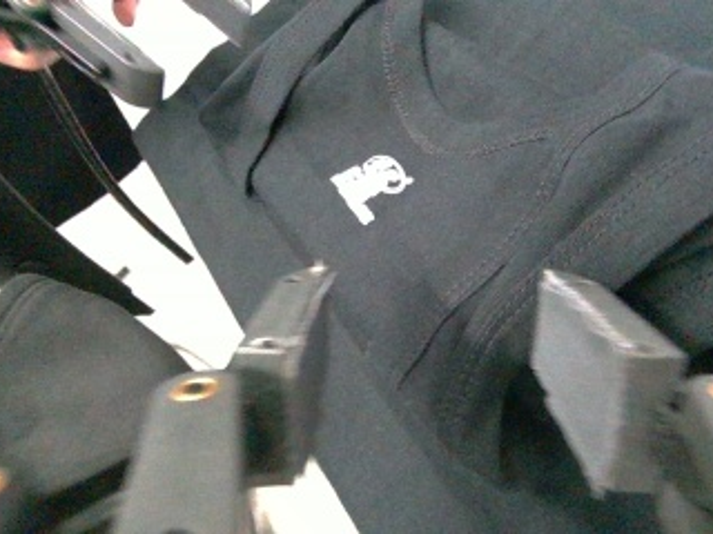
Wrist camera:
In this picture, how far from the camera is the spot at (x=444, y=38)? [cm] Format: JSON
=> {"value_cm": 17.9}
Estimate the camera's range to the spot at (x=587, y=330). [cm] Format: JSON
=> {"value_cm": 7.5}
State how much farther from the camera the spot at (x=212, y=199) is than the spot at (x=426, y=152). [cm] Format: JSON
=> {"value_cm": 7.5}
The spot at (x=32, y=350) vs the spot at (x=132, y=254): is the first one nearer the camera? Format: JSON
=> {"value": true}
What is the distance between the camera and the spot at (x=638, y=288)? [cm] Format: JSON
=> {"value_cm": 10.8}
